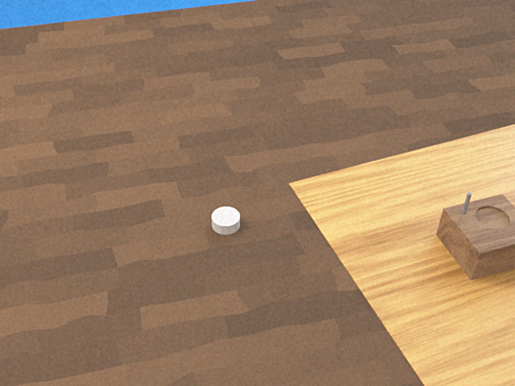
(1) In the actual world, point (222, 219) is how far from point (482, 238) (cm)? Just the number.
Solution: 25
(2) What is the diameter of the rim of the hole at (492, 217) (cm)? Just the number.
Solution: 3
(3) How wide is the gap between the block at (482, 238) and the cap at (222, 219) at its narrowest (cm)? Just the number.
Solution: 20
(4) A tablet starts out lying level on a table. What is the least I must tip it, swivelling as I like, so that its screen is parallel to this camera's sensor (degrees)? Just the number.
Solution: 48
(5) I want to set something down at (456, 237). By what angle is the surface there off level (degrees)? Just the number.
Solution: 90
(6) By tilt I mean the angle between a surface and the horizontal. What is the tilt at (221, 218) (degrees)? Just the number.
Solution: 0
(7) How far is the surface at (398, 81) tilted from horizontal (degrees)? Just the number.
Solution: 0
